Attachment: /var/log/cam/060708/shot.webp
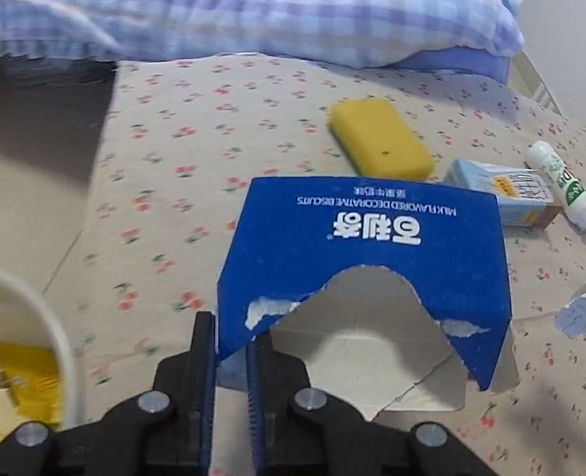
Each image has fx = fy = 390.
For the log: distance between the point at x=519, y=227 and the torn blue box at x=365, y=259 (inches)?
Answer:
approx. 11.5 inches
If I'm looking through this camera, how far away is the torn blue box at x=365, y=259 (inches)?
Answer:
approx. 4.5 inches
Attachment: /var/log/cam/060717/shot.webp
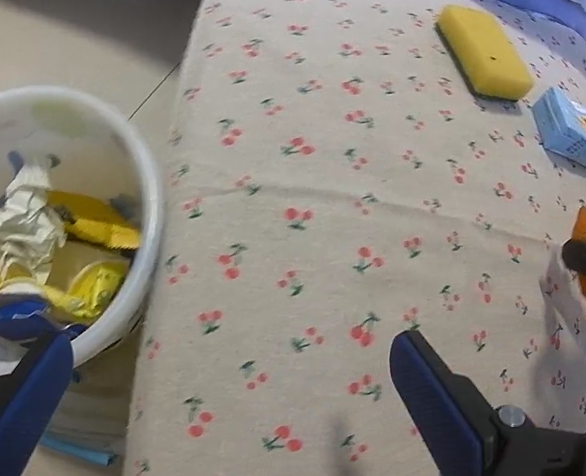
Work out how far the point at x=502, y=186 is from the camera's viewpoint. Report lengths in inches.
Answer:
approx. 9.9 inches
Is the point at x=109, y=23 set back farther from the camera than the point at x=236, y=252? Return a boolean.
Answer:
true
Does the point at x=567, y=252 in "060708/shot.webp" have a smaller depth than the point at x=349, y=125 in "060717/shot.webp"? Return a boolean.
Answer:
false
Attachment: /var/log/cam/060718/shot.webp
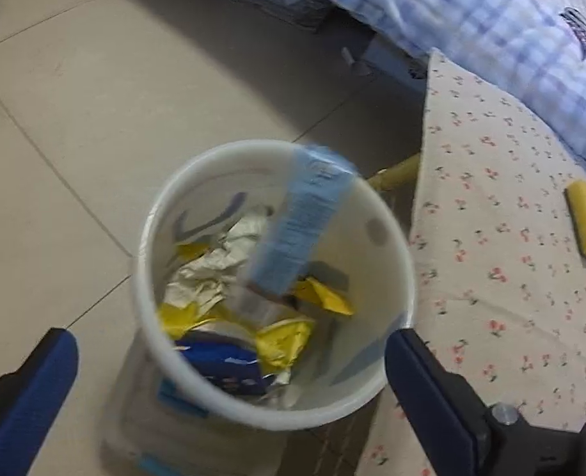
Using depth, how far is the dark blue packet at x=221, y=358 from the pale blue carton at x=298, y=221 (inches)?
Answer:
approx. 4.3 inches
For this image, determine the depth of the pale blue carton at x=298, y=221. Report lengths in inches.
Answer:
approx. 10.2 inches
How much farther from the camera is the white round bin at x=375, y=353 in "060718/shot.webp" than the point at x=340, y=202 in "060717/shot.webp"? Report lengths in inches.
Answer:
1.6 inches
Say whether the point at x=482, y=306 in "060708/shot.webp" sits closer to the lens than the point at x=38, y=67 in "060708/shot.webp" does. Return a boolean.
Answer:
true
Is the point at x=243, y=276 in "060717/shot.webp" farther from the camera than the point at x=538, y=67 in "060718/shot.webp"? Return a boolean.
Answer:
false
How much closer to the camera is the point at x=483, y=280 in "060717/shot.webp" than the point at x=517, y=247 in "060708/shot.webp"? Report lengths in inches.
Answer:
3.8 inches
